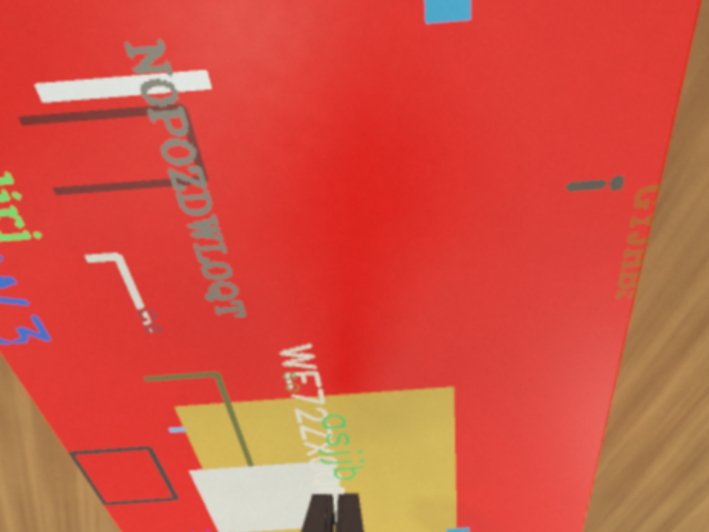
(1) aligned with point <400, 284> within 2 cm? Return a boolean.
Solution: false
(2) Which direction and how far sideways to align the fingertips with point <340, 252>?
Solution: That's 0.4 cm to the right.
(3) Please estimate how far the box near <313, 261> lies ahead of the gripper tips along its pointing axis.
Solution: Close to 1.7 cm.
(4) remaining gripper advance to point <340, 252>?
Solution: Estimated 1.7 cm.
